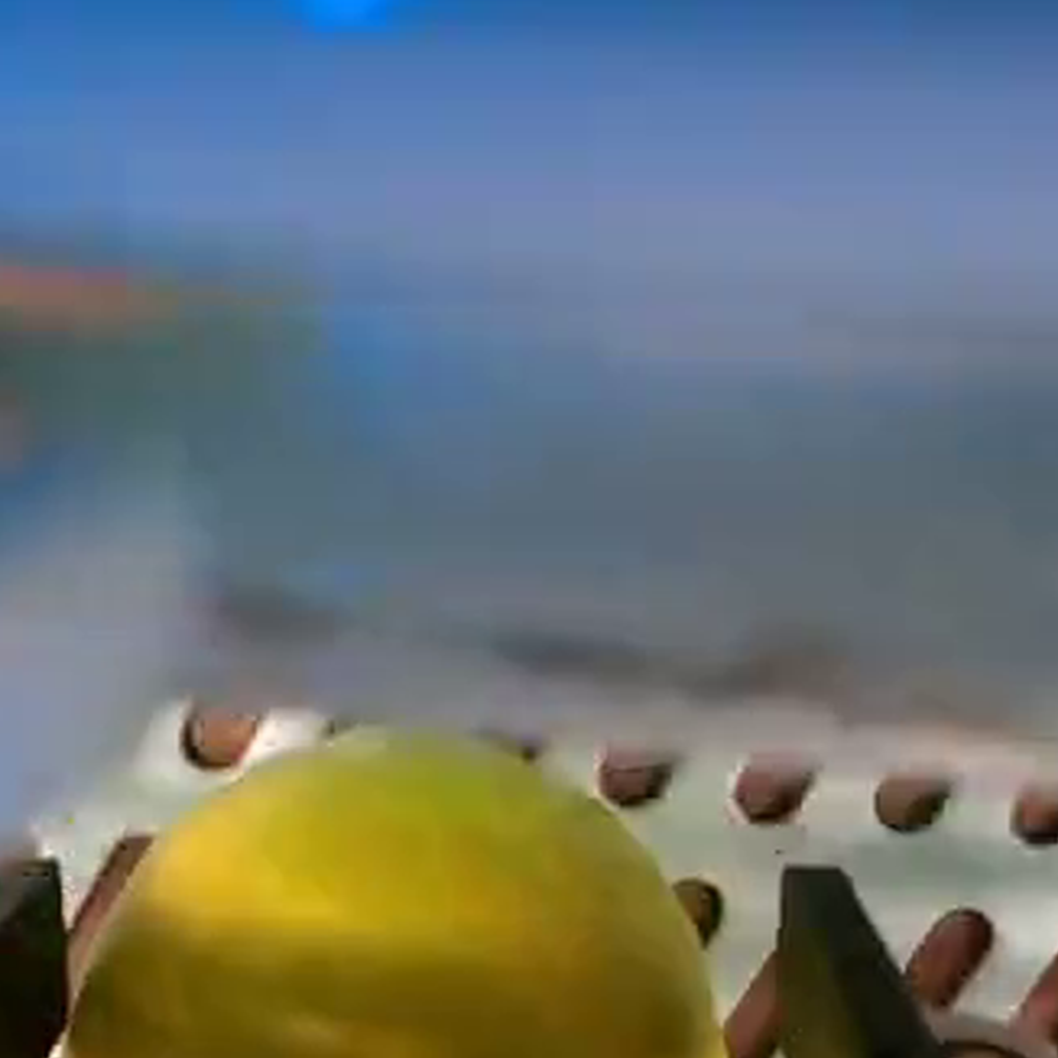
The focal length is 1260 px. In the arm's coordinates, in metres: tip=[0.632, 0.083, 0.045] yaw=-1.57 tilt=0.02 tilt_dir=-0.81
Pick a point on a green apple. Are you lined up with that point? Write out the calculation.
Green apple: pixel (391, 1001)
Going straight down, the gripper lands at: (429, 887)
Error right in the picture ≈ -0.002 m
Error up in the picture ≈ 0.002 m
Picture right, in the arm's axes = (cos(yaw), sin(yaw)) = (cos(-1.57), sin(-1.57)) = (0.001, -1.000)
Picture up, in the arm's axes = (-sin(yaw), cos(yaw)) = (1.000, 0.001)
Move = error right × picture right + error up × picture up = -0.002 × (0.001, -1.000) + 0.002 × (1.000, 0.001) = (0.002, 0.002) m
Target = tip + move = (0.632, 0.083) + (0.002, 0.002) = (0.634, 0.085) m
Distance to move = √(0.002² + 0.002²) = 0.003 m
Lined up (within 0.02 m)? 0.003 < 0.02, so yes
